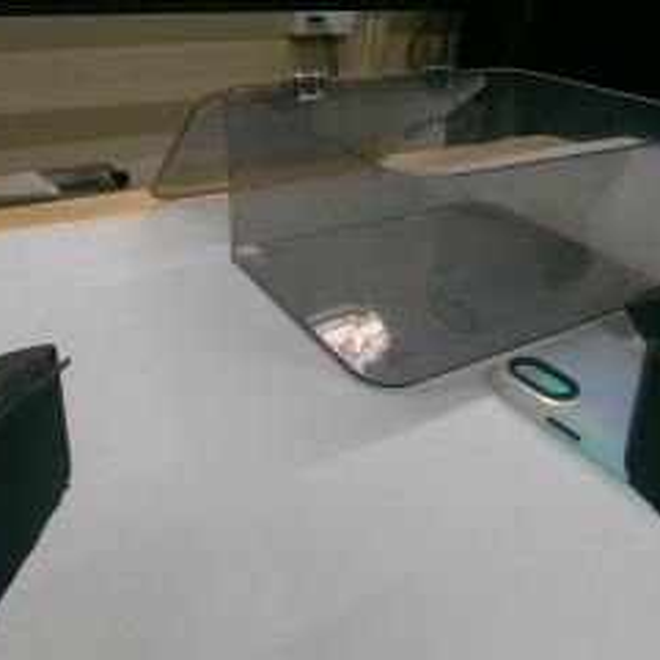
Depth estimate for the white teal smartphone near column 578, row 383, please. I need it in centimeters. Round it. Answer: 26
